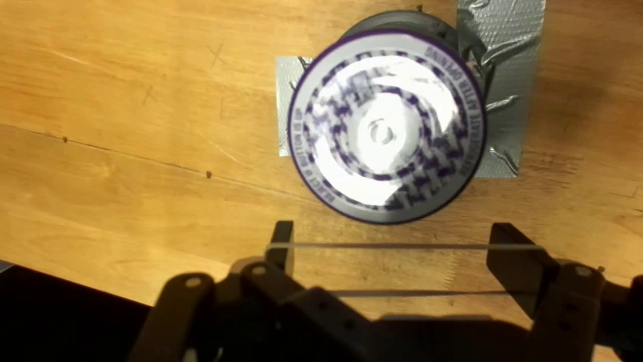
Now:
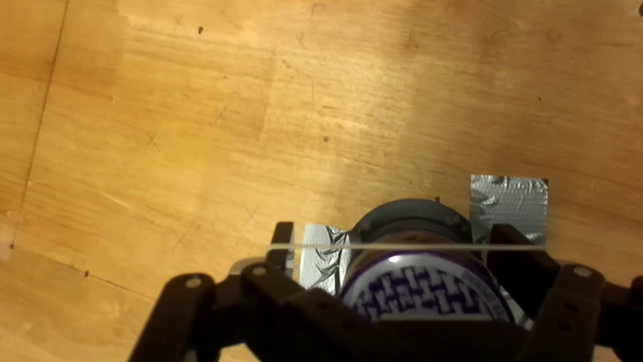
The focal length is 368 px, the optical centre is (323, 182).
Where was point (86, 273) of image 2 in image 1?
[65, 139]
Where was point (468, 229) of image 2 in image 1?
[454, 39]
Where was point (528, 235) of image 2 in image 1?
[521, 37]
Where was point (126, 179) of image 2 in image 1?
[73, 31]
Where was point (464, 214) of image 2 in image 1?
[450, 22]
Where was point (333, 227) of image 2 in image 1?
[306, 57]
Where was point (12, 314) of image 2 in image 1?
[10, 186]
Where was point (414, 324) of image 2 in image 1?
on the gripper
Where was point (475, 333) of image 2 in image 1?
on the gripper
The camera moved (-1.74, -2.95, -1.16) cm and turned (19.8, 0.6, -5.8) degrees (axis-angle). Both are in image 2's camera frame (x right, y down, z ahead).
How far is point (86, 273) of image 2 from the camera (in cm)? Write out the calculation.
Same point in image 1: (65, 139)
Lens distortion: small
Without the rotation = (65, 139) rotated by (-19.8, -0.6, 5.8) degrees = (56, 241)
Shift in y = 241 - 273 = -32 px
Pixels from centre = 241 - 182 = 59 px
Depth = (focal length * move down - pixels from centre * move ahead) / shift = (368 * (-2.95) - 59 * (-1.16)) / (-32) = (-1085.6 - (-68.44)) / (-32) = -1017.16 / (-32) = 31.8 cm
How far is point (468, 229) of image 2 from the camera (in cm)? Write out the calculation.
Same point in image 1: (454, 39)
Lens distortion: small
Without the rotation = (454, 39) rotated by (-19.8, -0.6, 5.8) degrees = (448, 185)
Shift in y = 185 - 229 = -44 px
Pixels from centre = 185 - 182 = 3 px
Depth = (focal length * move down - pixels from centre * move ahead) / shift = (368 * (-2.95) - 3 * (-1.16)) / (-44) = (-1085.6 - (-3.48)) / (-44) = -1082.12 / (-44) = 24.6 cm
